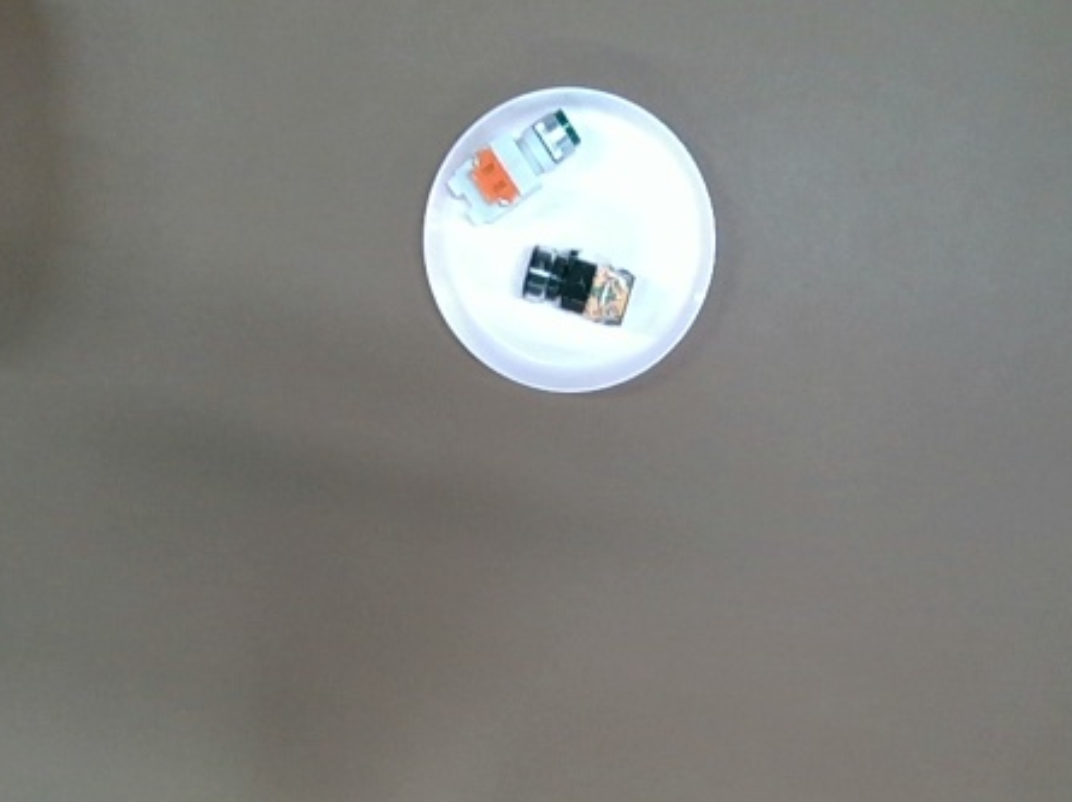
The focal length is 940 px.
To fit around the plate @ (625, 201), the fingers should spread 7.2 inches.
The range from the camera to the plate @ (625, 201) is 23.1 inches.
